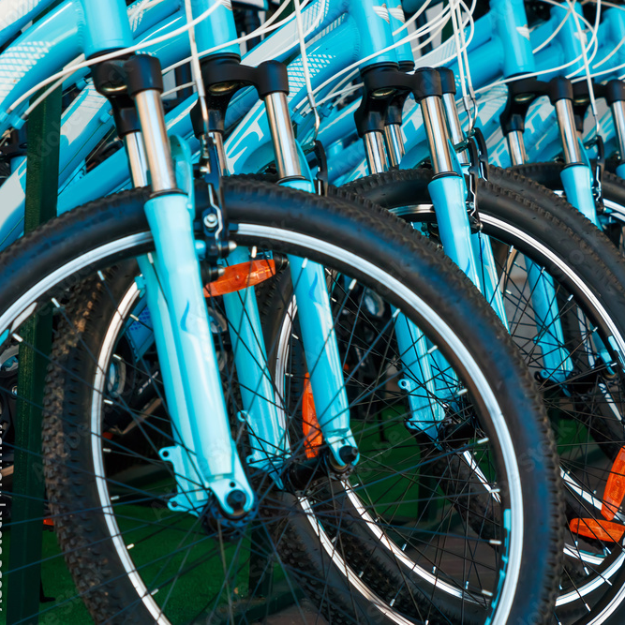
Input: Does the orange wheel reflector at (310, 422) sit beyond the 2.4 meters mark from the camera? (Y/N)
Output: N.
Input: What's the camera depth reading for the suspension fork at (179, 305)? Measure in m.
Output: Approx. 1.30 meters.
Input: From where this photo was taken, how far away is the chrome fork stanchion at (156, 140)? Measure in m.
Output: Approx. 1.31 meters.
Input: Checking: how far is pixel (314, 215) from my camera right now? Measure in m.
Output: Approx. 1.33 meters.
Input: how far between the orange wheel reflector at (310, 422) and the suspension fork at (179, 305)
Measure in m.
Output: Approx. 0.28 meters.
